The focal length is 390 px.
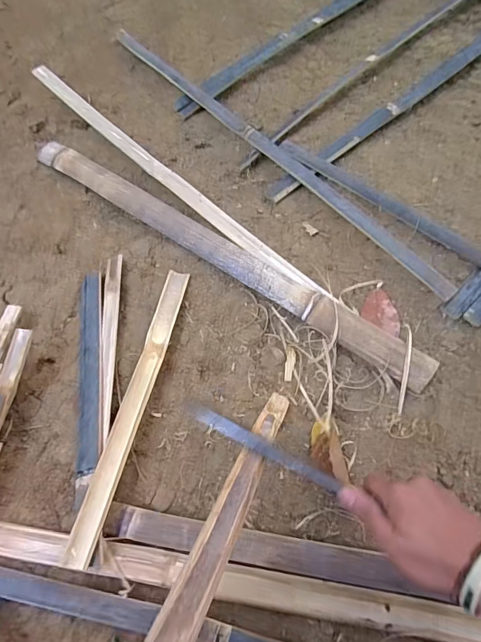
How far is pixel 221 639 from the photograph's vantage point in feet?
1.37

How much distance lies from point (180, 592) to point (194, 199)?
1.858 feet

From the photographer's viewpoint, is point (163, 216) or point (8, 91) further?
point (8, 91)

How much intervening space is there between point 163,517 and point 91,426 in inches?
5.74

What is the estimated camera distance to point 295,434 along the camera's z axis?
520mm

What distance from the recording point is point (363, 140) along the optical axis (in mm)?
716

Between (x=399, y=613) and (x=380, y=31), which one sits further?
(x=380, y=31)

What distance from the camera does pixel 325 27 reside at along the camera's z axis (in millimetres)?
895

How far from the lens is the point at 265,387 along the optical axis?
0.55 m

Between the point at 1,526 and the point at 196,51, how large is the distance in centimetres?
95.3

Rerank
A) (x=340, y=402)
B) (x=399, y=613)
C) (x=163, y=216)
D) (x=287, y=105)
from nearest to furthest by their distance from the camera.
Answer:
(x=399, y=613)
(x=340, y=402)
(x=163, y=216)
(x=287, y=105)

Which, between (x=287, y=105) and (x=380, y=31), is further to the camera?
(x=380, y=31)

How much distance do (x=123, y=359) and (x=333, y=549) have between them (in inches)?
14.22

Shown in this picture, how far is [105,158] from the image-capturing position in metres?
0.74

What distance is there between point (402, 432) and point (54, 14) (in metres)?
1.20

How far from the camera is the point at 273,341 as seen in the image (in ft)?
1.86

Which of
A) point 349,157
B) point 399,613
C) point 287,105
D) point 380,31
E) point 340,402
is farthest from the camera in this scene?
point 380,31

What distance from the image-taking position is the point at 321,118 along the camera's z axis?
76.9 centimetres

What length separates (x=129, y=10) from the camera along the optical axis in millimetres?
945

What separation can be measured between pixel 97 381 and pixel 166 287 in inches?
6.64

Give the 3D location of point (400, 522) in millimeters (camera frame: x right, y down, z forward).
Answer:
(142, 178, 349)

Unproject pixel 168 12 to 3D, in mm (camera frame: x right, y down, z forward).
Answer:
(-172, -736, 942)

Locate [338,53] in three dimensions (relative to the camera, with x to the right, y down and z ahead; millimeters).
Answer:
(214, -585, 865)
